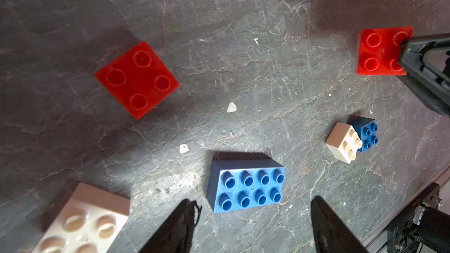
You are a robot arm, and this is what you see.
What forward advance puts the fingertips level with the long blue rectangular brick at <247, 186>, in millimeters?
42 mm

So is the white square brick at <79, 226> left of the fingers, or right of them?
left

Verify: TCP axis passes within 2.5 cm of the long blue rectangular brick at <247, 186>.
no

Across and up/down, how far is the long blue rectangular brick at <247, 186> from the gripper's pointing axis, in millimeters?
4 mm left / 36 mm down

